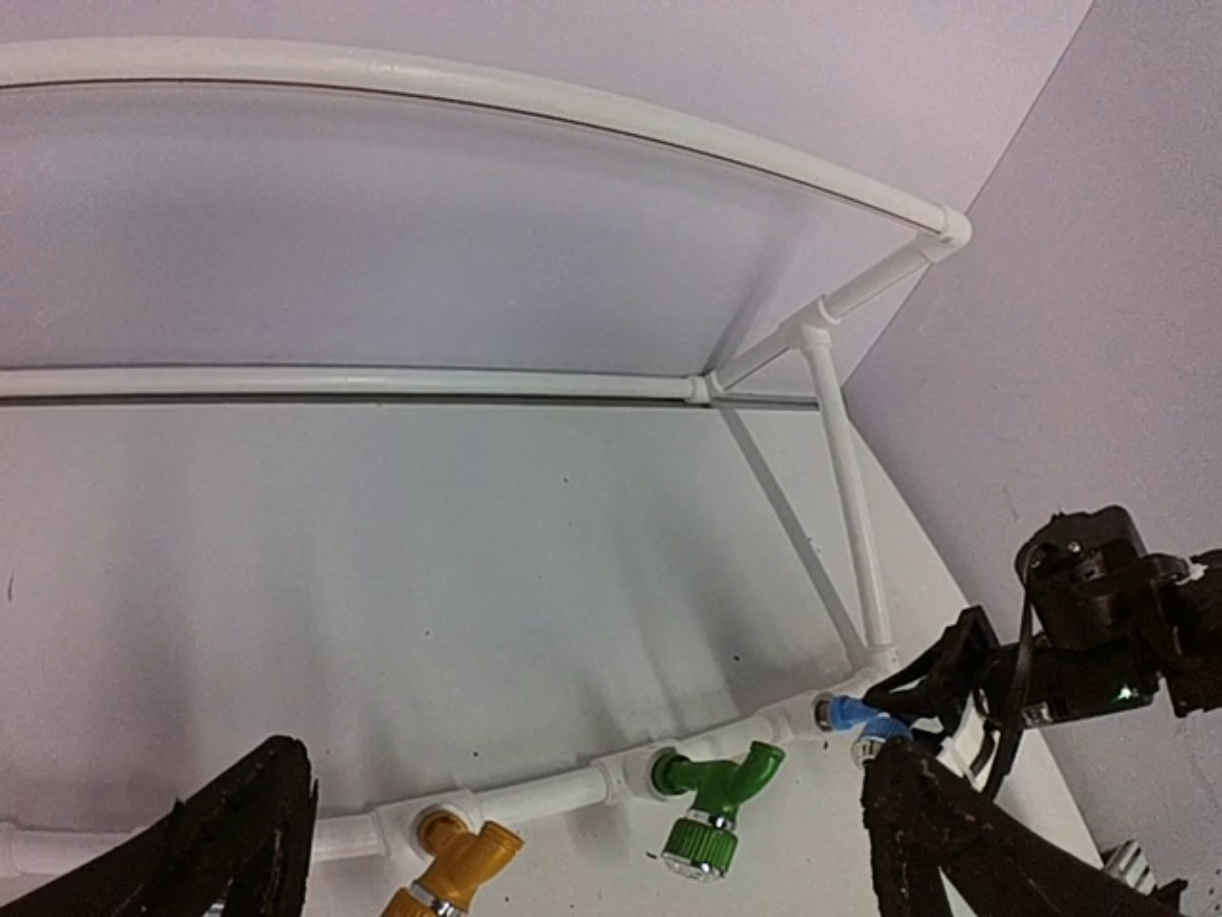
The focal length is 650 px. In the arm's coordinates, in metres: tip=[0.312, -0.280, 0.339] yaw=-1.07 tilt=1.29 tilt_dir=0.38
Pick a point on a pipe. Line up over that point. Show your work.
Pipe: pixel (379, 71)
Where the gripper would land: (403, 899)
Offset right in the picture ~ -0.113 m
Offset up in the picture ~ 0.269 m
Picture right, in the arm's axes = (cos(yaw), sin(yaw)) = (cos(-1.07), sin(-1.07)) = (0.480, -0.877)
Picture up, in the arm's axes = (-sin(yaw), cos(yaw)) = (0.877, 0.480)
Move = offset right * picture right + offset up * picture up = -0.113 * (0.480, -0.877) + 0.269 * (0.877, 0.480) = (0.182, 0.228) m
Goal = tip + move = (0.312, -0.280) + (0.182, 0.228) = (0.494, -0.052) m
Distance to move = sqrt(0.182**2 + 0.228**2) = 0.292 m
Lined up before the move (within 0.02 m)? 0.292 >= 0.02, so no
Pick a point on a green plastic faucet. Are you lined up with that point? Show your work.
Green plastic faucet: pixel (701, 841)
Where the gripper would land: (403, 899)
Offset right in the picture ~ 0.150 m
Offset up in the picture ~ 0.042 m
Picture right, in the arm's axes = (cos(yaw), sin(yaw)) = (cos(-1.07), sin(-1.07)) = (0.480, -0.877)
Picture up, in the arm's axes = (-sin(yaw), cos(yaw)) = (0.877, 0.480)
Move = offset right * picture right + offset up * picture up = 0.150 * (0.480, -0.877) + 0.042 * (0.877, 0.480) = (0.109, -0.111) m
Goal = tip + move = (0.312, -0.280) + (0.109, -0.111) = (0.421, -0.391) m
Distance to move = sqrt(0.109**2 + (-0.111)**2) = 0.156 m
Lined up (within 0.02 m)? 0.156 >= 0.02, so no
